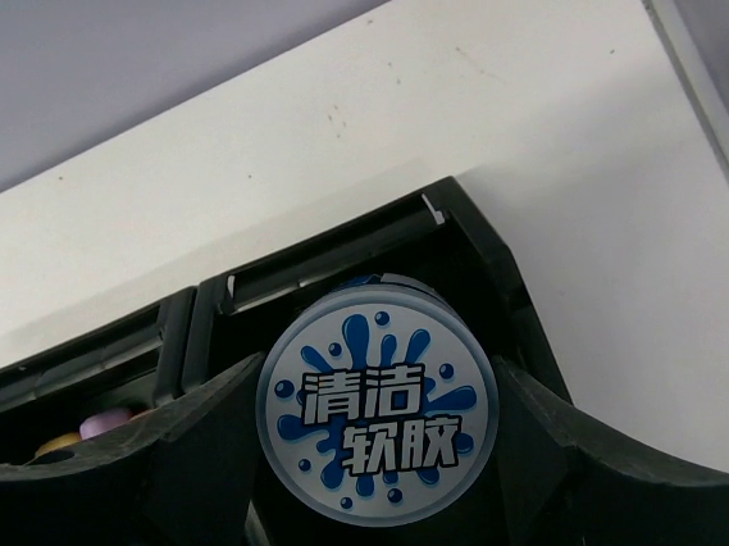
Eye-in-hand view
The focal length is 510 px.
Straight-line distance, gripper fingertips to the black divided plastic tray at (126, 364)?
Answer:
~5.0 in
